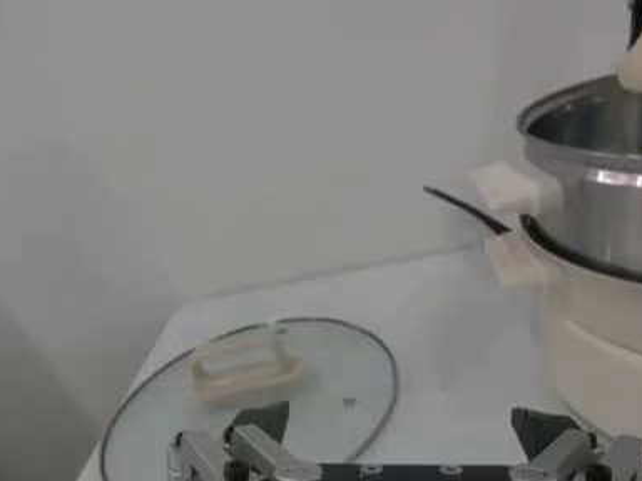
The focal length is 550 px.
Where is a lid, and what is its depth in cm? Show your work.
Location: (315, 363)
Edges: (100, 457), (393, 362)
Span in pixels = √((393 − 100)² + (457 − 362)²) = 308 px
Actual span ≈ 27.7 cm
Distance = focal length × actual span ÷ span in pixels = 550 × 27.7 ÷ 308 = 49.5 cm
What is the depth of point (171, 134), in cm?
64.8
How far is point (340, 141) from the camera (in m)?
0.659
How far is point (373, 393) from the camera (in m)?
0.493
